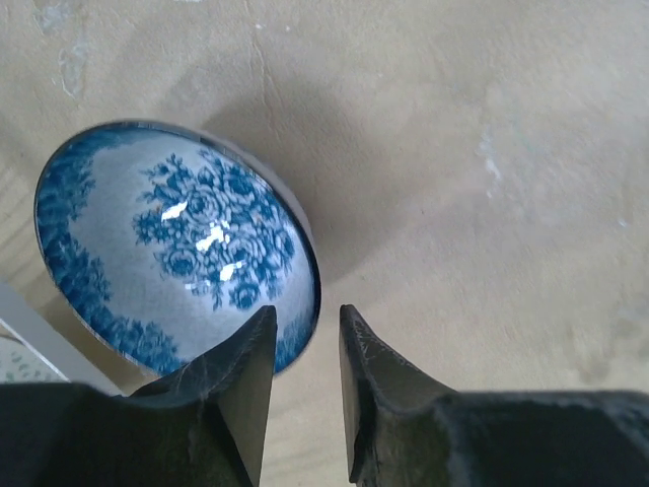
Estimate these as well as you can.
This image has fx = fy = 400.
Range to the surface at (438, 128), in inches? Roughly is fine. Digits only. 6
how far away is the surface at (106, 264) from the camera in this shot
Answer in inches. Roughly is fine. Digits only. 7
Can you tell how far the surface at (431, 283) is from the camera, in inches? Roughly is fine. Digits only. 8
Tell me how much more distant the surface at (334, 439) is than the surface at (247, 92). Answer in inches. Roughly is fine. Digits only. 4
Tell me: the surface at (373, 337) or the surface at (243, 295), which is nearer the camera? surface at (373, 337)
